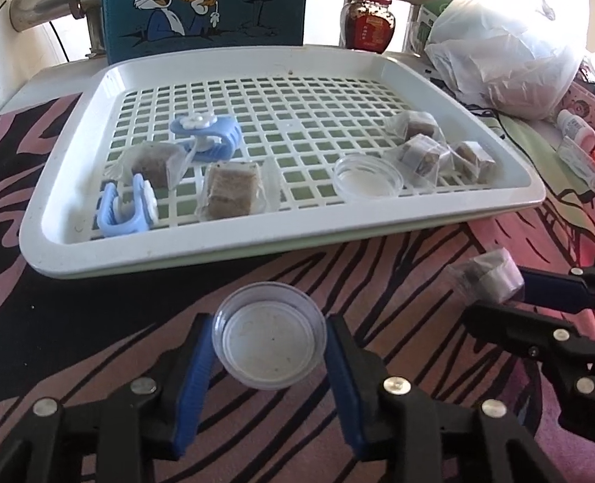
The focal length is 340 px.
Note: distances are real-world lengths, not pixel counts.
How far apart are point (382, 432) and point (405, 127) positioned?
21.6 centimetres

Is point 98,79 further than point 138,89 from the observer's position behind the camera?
No

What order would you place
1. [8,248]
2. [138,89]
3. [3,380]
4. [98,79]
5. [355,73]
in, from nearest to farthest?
[3,380]
[8,248]
[98,79]
[138,89]
[355,73]

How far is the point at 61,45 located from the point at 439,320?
73.5 centimetres

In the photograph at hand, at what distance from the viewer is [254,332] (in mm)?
120

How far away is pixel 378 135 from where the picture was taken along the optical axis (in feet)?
0.808

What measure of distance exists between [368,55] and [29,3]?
48.8 centimetres

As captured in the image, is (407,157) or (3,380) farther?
(407,157)

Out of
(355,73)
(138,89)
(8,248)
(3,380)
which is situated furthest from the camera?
(355,73)

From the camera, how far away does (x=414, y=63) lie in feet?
1.526

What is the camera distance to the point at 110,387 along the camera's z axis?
0.112m

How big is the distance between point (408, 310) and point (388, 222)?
0.046m

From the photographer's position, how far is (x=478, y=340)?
14.7 cm

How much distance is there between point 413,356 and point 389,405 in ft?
0.234

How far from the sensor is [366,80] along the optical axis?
0.333 m

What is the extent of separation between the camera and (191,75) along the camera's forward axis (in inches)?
11.18

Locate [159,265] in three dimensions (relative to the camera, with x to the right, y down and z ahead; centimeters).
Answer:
(-5.2, 0.9, 11.9)

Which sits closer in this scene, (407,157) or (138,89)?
(407,157)

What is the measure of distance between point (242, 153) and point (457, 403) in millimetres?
186

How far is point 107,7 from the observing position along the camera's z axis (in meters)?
0.283

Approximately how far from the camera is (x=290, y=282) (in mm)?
160

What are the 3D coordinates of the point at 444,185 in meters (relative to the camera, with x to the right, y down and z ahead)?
(0.100, -0.037, 0.212)

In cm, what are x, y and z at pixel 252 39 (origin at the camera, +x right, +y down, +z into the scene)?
(-5.3, -26.0, 37.5)
